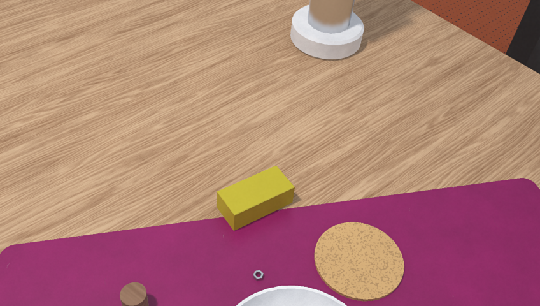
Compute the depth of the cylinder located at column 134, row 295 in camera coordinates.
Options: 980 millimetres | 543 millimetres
543 millimetres

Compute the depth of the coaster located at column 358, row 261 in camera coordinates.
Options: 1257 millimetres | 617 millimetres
617 millimetres

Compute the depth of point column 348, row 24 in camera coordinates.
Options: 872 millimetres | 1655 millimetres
872 millimetres

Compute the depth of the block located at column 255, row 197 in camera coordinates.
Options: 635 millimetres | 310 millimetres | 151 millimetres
635 millimetres

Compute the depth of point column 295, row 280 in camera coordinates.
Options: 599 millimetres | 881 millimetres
599 millimetres

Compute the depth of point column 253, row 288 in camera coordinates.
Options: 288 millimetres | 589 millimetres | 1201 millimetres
589 millimetres

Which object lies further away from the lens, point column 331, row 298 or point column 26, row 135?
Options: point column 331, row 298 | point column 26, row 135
point column 26, row 135

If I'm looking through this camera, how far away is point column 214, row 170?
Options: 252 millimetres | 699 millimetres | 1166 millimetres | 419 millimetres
699 millimetres

